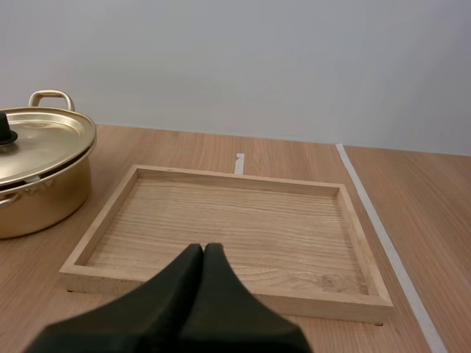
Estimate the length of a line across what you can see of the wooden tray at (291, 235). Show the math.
Actual size: about 25.8 cm
Opposite edges: (90, 227), (372, 255)
Size in the image = sqrt((372 - 90)^2 + (255 - 227)^2) = 283 px
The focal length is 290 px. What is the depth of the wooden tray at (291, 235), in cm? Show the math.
Depth = focal length * actual size / size in the image = 290 * 25.8 / 283 = 26.4 cm
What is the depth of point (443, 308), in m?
0.242
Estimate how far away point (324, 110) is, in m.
0.445
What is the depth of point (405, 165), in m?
0.437
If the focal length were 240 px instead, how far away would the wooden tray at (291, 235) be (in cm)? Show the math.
Depth = focal length * actual size / size in the image = 240 * 25.8 / 283 = 21.9 cm
